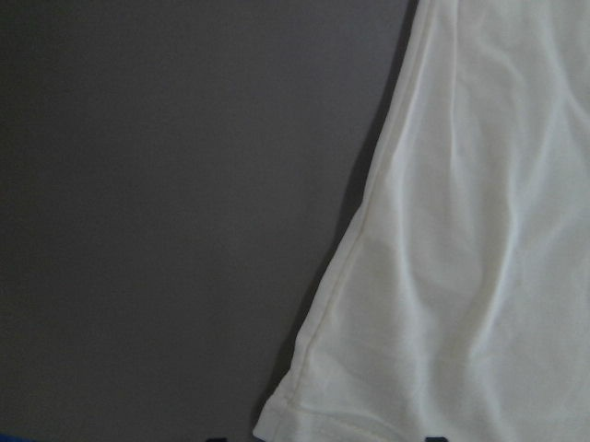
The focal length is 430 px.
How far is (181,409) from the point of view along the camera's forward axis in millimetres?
157

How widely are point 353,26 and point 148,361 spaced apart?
145 millimetres

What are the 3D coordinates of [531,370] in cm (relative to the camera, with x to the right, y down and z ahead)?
(10.2, 6.4, 18.5)

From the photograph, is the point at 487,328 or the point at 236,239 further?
the point at 487,328

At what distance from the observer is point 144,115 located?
149 millimetres

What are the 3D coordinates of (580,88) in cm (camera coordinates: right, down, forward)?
(12.1, -5.7, 18.0)

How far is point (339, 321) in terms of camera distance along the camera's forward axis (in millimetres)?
166

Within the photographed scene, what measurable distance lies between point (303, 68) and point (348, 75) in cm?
1.7

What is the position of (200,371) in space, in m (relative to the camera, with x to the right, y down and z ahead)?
(-0.035, 0.055, 0.158)

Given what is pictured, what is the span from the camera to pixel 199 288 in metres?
0.16

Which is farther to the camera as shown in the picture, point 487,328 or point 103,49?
point 487,328

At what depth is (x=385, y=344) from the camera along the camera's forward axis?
0.17 m

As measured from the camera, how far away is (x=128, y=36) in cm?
14.7

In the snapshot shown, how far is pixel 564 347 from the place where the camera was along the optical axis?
189mm

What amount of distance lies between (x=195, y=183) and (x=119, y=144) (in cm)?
2.9

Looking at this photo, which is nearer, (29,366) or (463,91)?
(29,366)

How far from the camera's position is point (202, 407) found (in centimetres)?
15.9

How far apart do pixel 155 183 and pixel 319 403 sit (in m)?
0.10

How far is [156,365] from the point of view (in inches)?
6.10

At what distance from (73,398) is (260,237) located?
0.284ft

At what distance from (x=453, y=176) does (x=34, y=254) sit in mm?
157
